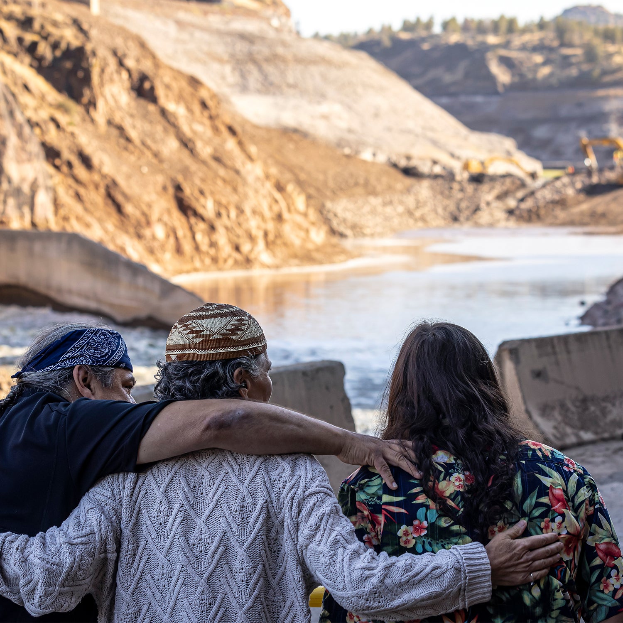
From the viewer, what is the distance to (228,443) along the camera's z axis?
1.70 m

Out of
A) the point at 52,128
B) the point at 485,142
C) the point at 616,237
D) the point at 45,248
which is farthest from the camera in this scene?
the point at 485,142

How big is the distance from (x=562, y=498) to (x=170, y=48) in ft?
181

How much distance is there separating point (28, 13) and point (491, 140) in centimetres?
3957

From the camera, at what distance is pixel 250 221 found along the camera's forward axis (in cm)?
2239

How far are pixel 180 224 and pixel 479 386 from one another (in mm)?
19917

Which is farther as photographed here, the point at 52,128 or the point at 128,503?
the point at 52,128

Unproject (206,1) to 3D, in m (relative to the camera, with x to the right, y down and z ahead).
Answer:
(-11.82, -35.01, 79.62)

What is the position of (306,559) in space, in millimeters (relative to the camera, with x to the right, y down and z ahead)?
(-12, 583, 1661)

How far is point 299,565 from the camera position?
1.71m

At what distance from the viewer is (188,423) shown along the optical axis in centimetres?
169

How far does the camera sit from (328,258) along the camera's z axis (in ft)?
75.4

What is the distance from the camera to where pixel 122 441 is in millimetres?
1688

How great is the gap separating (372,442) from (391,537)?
0.24 meters

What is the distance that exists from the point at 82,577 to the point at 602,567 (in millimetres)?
1283

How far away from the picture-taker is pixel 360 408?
733cm

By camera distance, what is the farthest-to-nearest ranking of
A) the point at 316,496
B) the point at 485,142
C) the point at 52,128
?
the point at 485,142 → the point at 52,128 → the point at 316,496

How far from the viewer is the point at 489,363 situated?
1.86m

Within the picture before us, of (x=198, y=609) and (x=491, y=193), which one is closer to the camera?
(x=198, y=609)

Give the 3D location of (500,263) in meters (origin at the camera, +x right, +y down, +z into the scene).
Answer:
(5.87, -1.49, 21.91)

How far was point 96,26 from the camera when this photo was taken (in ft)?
88.5

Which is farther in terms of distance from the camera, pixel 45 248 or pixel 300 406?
pixel 45 248

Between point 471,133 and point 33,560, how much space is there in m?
57.6
